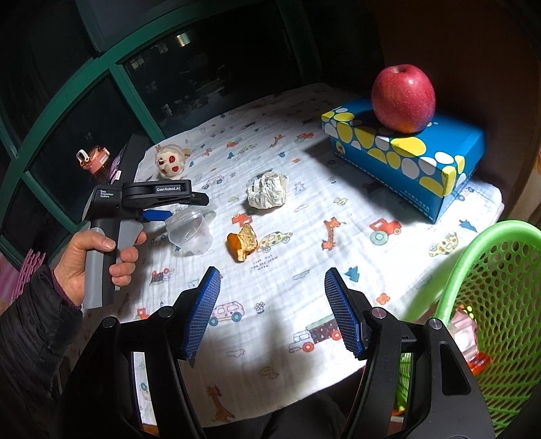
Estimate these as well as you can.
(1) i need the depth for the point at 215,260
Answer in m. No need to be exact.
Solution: It's about 0.29 m away.
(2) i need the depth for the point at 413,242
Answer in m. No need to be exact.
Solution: It's about 0.20 m away.
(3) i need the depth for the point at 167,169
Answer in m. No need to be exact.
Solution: It's about 0.48 m away.
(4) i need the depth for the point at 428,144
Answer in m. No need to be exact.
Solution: It's about 0.18 m away.
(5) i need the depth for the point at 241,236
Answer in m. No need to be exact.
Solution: It's about 0.28 m away.
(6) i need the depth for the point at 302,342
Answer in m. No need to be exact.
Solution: It's about 0.18 m away.
